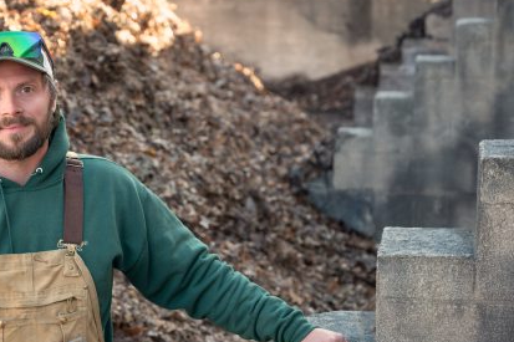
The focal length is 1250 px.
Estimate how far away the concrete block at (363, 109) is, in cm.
1145.3
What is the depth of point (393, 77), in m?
11.66
